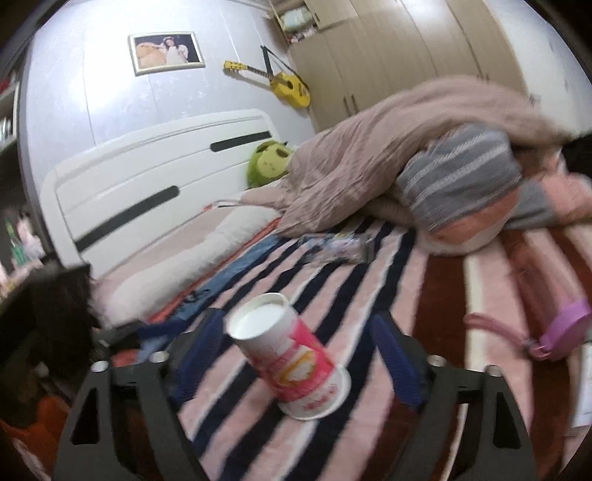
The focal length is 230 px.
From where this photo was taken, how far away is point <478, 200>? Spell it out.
twenty-seven centimetres
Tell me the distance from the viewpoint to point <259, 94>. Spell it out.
one hundred forty-five centimetres
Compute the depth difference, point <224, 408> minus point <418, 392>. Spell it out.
sixteen centimetres
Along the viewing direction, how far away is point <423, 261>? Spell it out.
thirty-six centimetres
